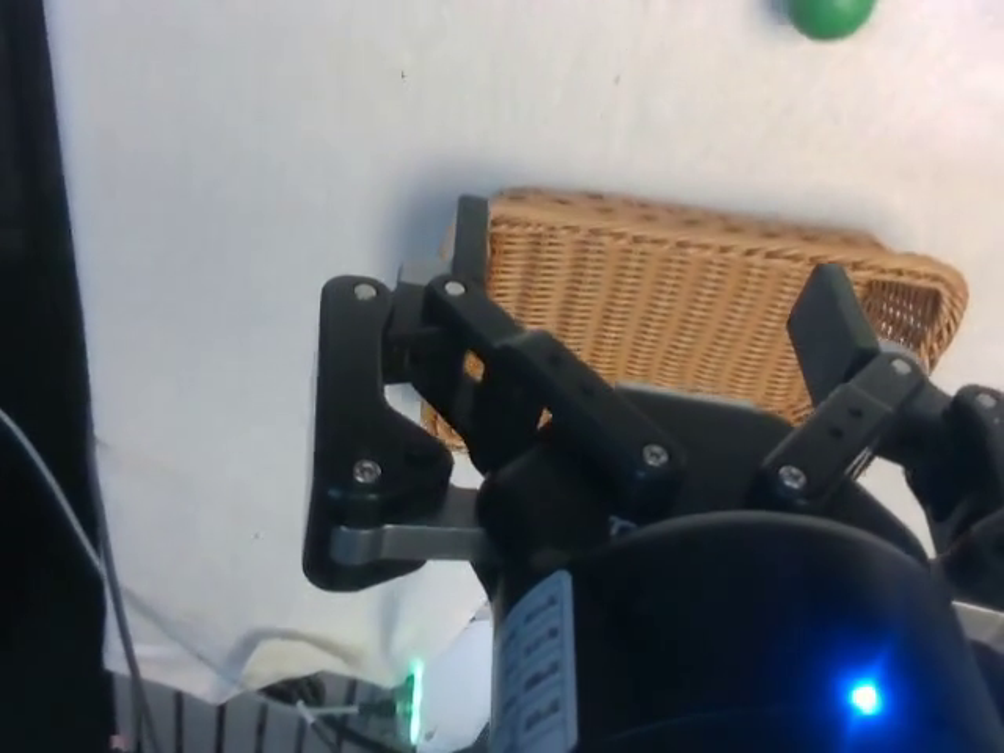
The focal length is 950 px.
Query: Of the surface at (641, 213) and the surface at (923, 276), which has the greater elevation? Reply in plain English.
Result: It's the surface at (923, 276).
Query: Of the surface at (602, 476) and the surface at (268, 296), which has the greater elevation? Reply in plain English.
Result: It's the surface at (602, 476).
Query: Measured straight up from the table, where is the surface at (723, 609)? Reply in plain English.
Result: Its height is 42.8cm.
